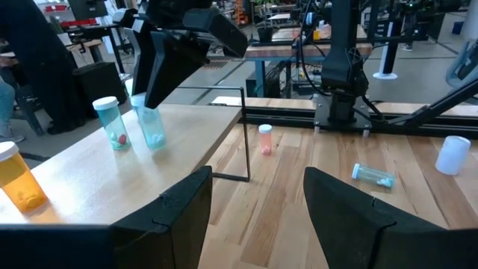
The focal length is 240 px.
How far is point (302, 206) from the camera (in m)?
0.380
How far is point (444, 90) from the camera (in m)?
2.482
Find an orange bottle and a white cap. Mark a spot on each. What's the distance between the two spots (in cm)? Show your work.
Orange bottle: pixel (19, 184), depth ≈ 21.0 cm
White cap: pixel (105, 103), depth ≈ 27.6 cm
Offset across the image ≈ 8.9 cm
Depth offset = 27.6 - 21.0 = 6.6 cm
Distance = √(offset across the image² + depth offset²) = √(8.9² + 6.6²) = 11.1 cm
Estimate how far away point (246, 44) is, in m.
0.242
